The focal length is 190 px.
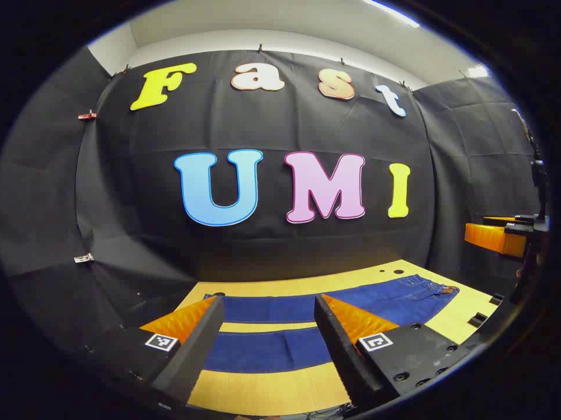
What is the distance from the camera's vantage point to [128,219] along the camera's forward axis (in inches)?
25.78

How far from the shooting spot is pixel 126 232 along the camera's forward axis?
0.651 meters

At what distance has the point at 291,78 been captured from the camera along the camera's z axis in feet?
2.480

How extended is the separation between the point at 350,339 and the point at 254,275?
815mm

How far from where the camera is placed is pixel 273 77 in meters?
0.734

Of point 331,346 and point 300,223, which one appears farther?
point 300,223

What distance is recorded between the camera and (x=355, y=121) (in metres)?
0.792

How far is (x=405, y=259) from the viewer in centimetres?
88.2

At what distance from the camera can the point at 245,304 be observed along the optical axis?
617 millimetres

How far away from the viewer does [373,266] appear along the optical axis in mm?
907

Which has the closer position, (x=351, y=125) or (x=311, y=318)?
(x=311, y=318)

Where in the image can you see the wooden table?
[269, 391]

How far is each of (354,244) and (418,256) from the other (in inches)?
20.08

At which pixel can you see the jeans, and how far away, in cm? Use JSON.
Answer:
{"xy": [294, 347], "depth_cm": 36.7}

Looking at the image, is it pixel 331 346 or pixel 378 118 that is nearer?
pixel 331 346

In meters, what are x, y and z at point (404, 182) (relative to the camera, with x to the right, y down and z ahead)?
(0.669, -0.168, 0.842)

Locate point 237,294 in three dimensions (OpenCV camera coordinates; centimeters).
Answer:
(-17.7, 40.8, 70.0)

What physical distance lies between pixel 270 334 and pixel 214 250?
484mm

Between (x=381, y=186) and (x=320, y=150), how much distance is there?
36.2 centimetres
